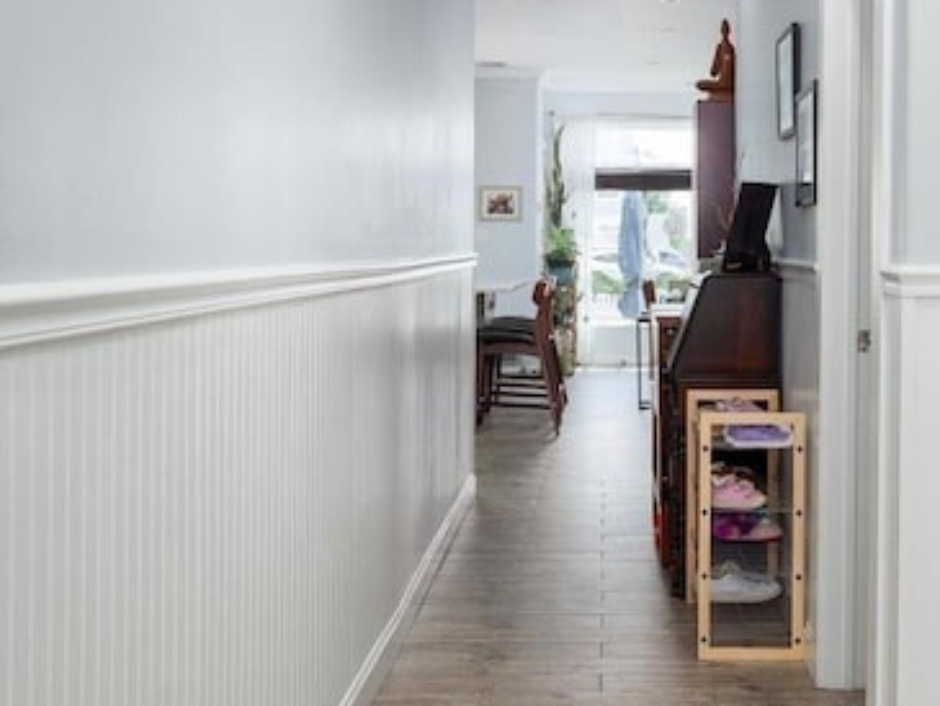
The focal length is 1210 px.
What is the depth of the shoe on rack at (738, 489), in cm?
347.5
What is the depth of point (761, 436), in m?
3.41
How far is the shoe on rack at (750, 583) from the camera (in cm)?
361.0
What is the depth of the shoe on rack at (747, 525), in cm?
351.3
